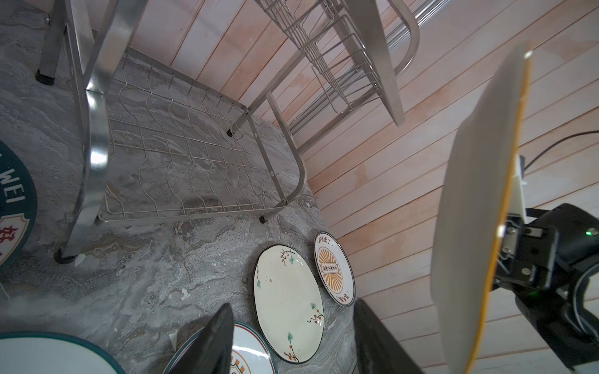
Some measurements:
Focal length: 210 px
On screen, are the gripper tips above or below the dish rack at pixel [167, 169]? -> below
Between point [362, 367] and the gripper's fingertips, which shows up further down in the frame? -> point [362, 367]
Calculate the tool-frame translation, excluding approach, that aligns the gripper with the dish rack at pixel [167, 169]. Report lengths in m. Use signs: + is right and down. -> (-0.207, 0.037)
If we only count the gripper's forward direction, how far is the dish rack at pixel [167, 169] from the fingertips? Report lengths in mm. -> 259
